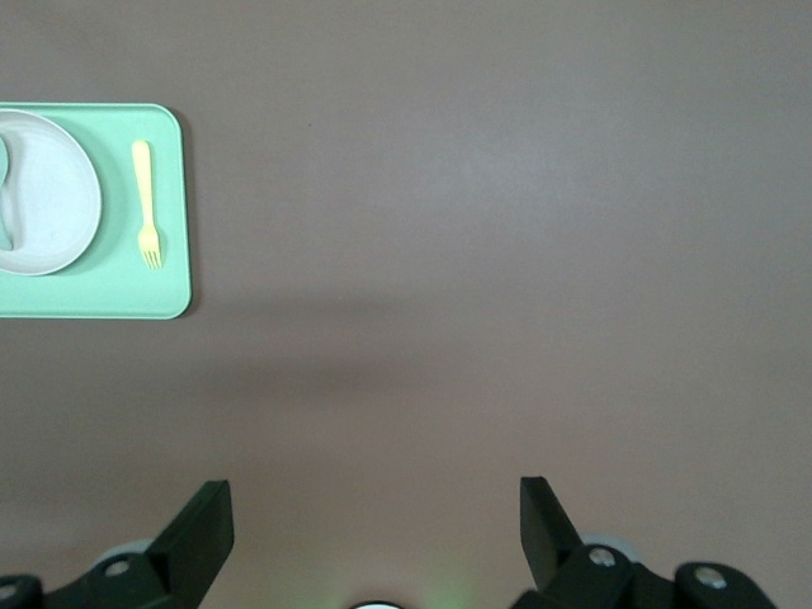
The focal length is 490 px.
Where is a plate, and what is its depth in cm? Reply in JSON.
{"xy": [52, 192], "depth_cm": 61.5}
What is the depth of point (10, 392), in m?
0.67
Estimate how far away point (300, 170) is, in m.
0.61
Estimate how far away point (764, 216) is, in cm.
60.2
